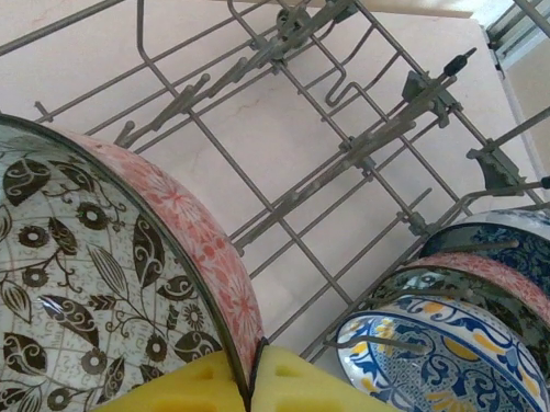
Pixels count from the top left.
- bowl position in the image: x=25, y=287
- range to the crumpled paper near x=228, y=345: crumpled paper not visible
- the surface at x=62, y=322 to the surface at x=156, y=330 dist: 35 millimetres
